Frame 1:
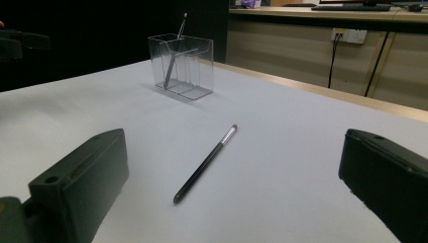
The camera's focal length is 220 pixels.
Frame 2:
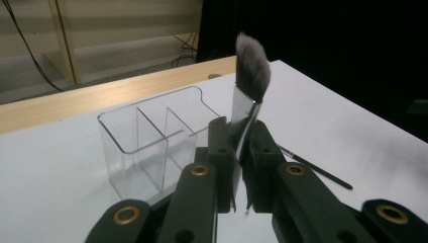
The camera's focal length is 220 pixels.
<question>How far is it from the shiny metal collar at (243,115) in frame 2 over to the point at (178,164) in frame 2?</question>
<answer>Roughly 19.0 centimeters.</answer>
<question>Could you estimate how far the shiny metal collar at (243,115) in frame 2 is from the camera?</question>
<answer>About 8.2 centimeters from the camera.</answer>
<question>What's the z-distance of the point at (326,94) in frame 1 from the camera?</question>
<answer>The camera is 47.7 centimeters from the point at (326,94) in frame 1.</answer>
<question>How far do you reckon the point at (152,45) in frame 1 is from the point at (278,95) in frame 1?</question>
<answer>I get 26.5 centimeters.</answer>
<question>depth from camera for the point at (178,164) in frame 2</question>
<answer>Roughly 25.6 centimeters from the viewpoint.</answer>
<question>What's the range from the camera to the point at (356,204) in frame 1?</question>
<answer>The depth is 20.3 centimeters.</answer>
